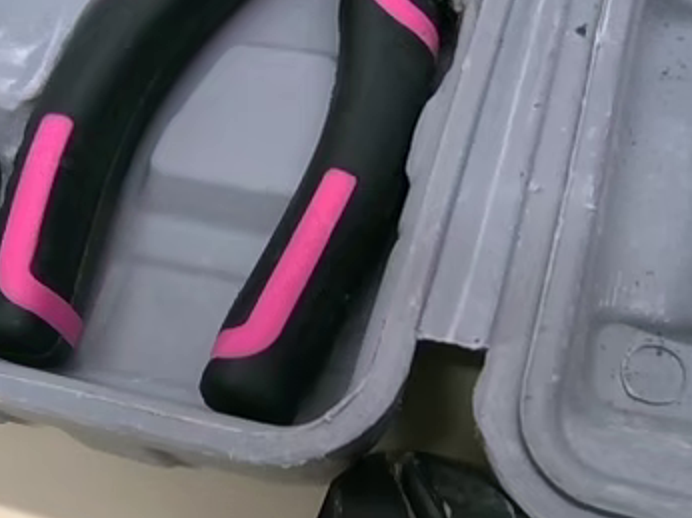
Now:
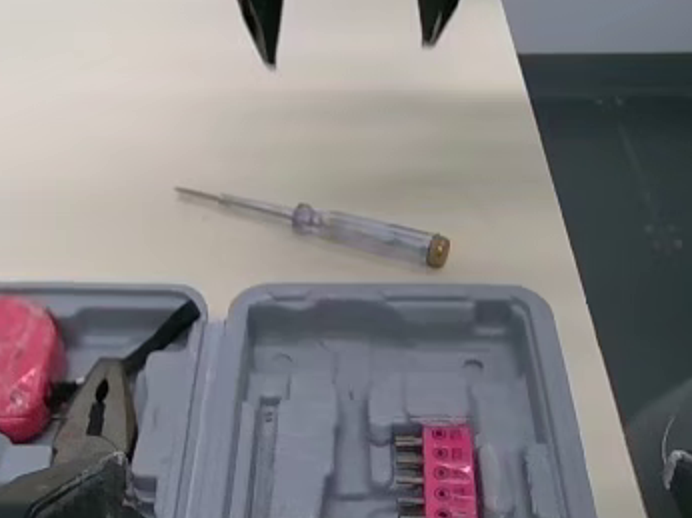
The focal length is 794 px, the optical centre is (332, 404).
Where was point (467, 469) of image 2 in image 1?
out of view
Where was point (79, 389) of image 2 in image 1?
out of view
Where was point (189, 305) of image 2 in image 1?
out of view
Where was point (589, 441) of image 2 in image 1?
out of view
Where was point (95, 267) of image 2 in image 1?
out of view
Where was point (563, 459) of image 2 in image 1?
out of view
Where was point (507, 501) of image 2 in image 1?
out of view
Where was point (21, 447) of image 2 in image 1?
out of view
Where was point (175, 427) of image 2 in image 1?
out of view
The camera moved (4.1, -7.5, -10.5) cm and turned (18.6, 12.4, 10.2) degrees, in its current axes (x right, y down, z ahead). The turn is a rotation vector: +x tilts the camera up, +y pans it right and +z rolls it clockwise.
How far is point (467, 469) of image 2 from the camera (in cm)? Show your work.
In image 1: out of view, so can't triangulate
Depth ≈ 25.0 cm
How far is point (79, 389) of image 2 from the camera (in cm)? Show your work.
In image 1: out of view, so can't triangulate
Depth ≈ 27.7 cm
